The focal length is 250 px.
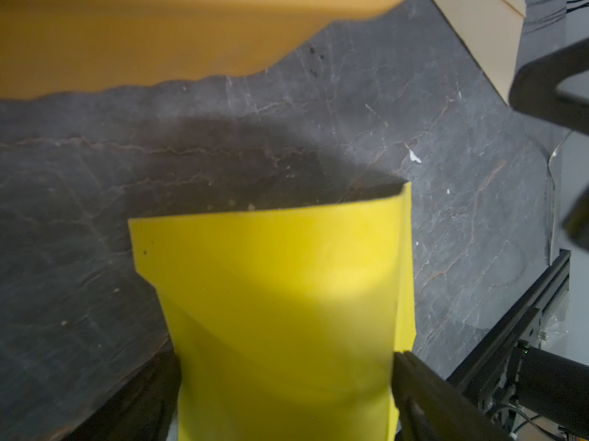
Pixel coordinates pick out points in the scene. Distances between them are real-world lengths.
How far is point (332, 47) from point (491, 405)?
344 mm

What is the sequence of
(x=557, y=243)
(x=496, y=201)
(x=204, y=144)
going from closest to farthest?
(x=204, y=144), (x=496, y=201), (x=557, y=243)

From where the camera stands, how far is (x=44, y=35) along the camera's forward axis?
0.219 ft

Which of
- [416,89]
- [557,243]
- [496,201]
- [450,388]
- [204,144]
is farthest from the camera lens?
[557,243]

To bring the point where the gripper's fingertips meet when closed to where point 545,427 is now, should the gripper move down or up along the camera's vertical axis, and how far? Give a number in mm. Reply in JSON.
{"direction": "down", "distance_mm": 157}

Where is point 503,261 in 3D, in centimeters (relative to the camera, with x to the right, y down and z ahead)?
(22.6, 4.1, 28.0)

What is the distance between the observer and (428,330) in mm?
199

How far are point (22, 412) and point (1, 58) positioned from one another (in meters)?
0.095

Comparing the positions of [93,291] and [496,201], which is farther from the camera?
[496,201]

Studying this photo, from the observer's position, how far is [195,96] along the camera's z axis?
0.091 m

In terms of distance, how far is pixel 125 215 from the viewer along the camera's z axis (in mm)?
81

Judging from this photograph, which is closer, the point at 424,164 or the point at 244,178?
the point at 244,178

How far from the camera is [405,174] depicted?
0.170 meters

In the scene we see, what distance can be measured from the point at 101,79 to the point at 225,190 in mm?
51

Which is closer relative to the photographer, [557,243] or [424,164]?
[424,164]

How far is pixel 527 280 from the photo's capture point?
0.333 meters

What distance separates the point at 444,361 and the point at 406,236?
0.125m

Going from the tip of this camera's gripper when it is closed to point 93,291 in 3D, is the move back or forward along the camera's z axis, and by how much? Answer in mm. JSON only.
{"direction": "back", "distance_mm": 18}

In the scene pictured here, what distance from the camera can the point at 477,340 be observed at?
25.7 cm

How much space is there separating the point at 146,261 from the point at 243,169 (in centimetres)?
5.0

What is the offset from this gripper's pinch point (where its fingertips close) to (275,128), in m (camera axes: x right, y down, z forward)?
(-0.004, -0.090, 0.017)

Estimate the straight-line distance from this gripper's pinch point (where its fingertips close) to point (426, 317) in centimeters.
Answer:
14.8

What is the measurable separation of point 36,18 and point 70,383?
102mm

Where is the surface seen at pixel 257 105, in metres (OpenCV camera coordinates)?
(-0.016, -0.046, 0.106)

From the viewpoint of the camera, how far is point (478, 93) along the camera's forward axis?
221 mm

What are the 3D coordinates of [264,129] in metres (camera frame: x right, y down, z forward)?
(-0.014, -0.038, 0.109)

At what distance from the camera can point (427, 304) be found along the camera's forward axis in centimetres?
19.7
